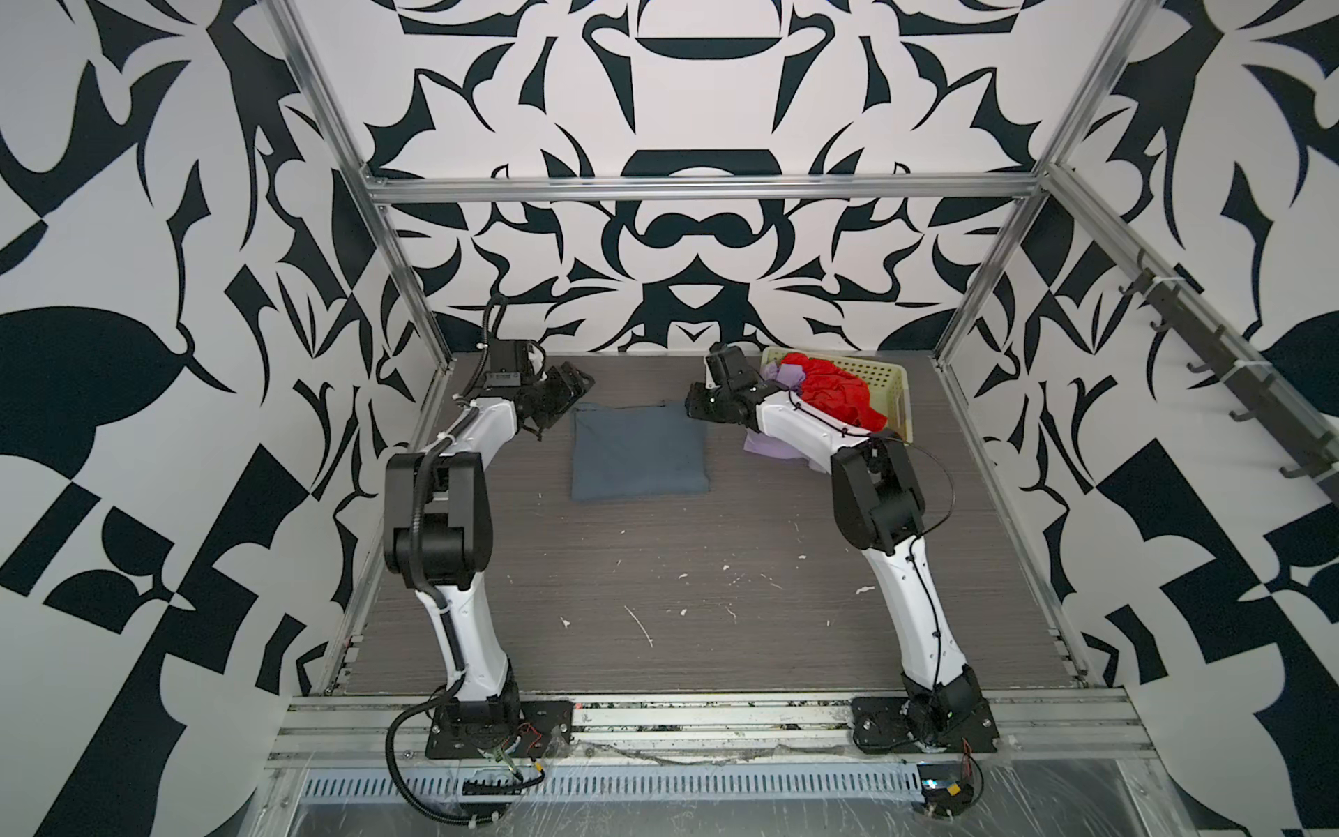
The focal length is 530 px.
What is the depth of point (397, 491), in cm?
53.8
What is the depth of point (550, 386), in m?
0.895
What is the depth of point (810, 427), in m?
0.705
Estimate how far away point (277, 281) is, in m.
0.762
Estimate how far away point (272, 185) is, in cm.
75.1
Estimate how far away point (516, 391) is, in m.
0.749
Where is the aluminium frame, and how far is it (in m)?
(346, 728), 0.769 m
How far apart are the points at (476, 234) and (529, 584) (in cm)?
67.5
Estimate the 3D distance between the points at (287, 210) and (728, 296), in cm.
79.0
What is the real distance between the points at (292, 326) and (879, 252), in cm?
105.0
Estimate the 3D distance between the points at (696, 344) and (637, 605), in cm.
62.5
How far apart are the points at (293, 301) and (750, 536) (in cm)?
82.7
